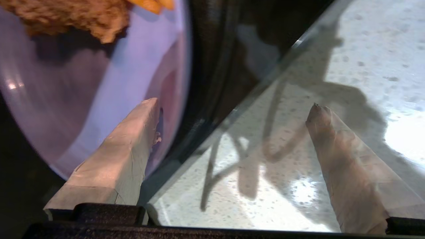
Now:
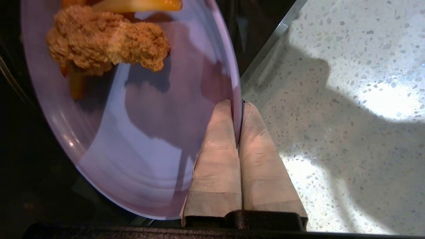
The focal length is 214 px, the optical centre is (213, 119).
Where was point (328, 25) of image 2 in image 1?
[344, 63]
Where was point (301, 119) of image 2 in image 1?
[301, 163]
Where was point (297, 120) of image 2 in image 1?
[295, 163]
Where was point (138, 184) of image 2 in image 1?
hidden
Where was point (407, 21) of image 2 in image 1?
out of view
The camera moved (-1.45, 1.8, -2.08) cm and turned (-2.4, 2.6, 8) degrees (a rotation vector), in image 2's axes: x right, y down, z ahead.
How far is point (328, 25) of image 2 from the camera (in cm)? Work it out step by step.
Same point in image 1: (344, 63)
Lens distortion: small
With the camera's turn undone = (344, 63) rotated by (2.4, -2.6, -8) degrees = (323, 38)
Shift in y = 38 − 25 = 13 px
Pixels from centre = 38 − 119 = -81 px
Depth = (focal length × move down − pixels from centre × move ahead) / shift = (214 × 1.8 − (-81) × (-2.08)) / 13 = (385.2 − 168.48) / 13 = 216.72 / 13 = 16.7 cm
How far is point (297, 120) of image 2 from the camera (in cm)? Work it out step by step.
Same point in image 1: (295, 163)
Lens distortion: small
With the camera's turn undone = (295, 163) rotated by (2.4, -2.6, -8) degrees = (288, 142)
Shift in y = 142 − 120 = 22 px
Pixels from centre = 142 − 119 = 23 px
Depth = (focal length × move down − pixels from centre × move ahead) / shift = (214 × 1.8 − 23 × (-2.08)) / 22 = (385.2 − (-47.84)) / 22 = 433.04 / 22 = 19.7 cm
